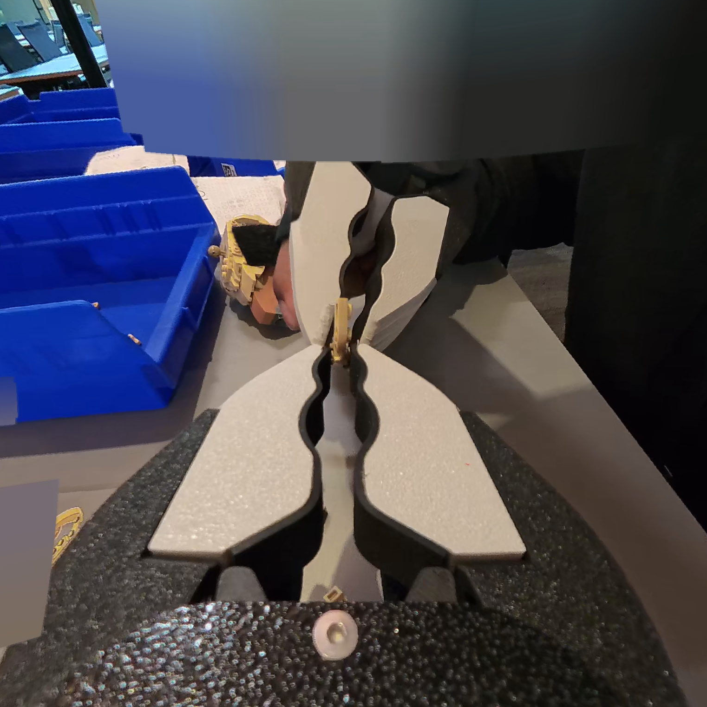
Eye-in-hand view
depth to point column 476, row 276: 36.9 centimetres
estimated depth of point column 421, row 371: 28.1 centimetres
depth to point column 162, row 259: 38.8 centimetres
distance from camera to point column 459, row 356: 29.0 centimetres
distance camera to point column 304, row 195: 15.8 centimetres
point column 383, row 466 camera range: 7.7 centimetres
spatial distance point column 304, row 195 to point column 162, row 259: 29.1 centimetres
